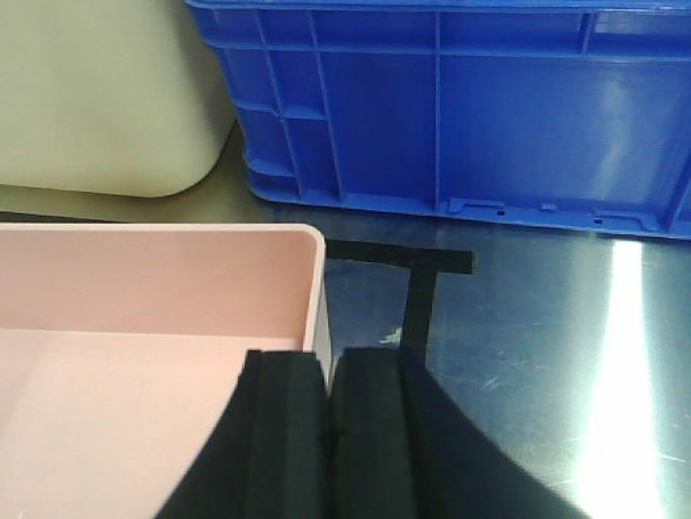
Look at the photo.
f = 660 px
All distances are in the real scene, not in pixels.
| pixel (x=544, y=466) distance from pixel (x=570, y=60) | 20.7 cm |
| pixel (x=371, y=152) depth (from camera) | 42.0 cm |
| distance from camera to pixel (x=570, y=60) | 33.6 cm |
| farther one between pixel (x=544, y=466) and pixel (x=545, y=196) | pixel (x=545, y=196) |
